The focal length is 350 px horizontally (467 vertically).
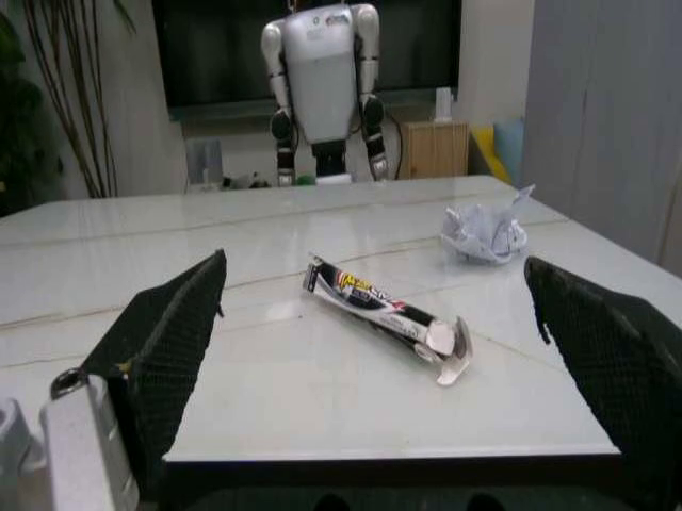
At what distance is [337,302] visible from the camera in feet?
1.240

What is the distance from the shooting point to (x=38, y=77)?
91.47 inches

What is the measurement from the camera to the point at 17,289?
1.638 feet

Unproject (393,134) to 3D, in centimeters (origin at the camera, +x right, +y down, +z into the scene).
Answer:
(39.1, -63.8, 240.6)

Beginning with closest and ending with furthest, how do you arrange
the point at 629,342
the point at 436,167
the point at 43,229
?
the point at 629,342 → the point at 43,229 → the point at 436,167

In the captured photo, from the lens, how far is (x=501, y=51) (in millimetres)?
2256

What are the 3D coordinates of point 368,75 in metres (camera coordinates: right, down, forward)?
(0.091, -0.407, 1.029)

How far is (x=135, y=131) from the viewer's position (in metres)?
2.530

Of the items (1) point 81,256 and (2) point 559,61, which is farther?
(2) point 559,61

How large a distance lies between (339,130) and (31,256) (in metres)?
0.742

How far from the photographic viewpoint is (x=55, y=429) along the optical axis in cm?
6.1

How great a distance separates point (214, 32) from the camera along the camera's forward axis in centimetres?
222.9

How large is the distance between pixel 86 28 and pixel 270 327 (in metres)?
2.711

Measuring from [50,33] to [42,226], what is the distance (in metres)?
1.895

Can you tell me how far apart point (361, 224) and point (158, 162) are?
2423 mm

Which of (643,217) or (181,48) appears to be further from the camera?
(181,48)

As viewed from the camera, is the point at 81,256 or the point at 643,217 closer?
the point at 81,256

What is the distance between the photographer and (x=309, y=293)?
1.413 feet

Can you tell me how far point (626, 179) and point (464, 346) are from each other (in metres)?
1.131

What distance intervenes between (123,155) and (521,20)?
2.884 meters

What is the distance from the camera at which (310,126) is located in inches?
40.26

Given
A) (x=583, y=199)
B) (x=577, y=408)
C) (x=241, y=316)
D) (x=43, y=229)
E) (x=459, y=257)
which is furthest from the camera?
(x=583, y=199)

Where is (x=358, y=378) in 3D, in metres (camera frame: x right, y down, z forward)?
(0.018, 0.079, 0.300)
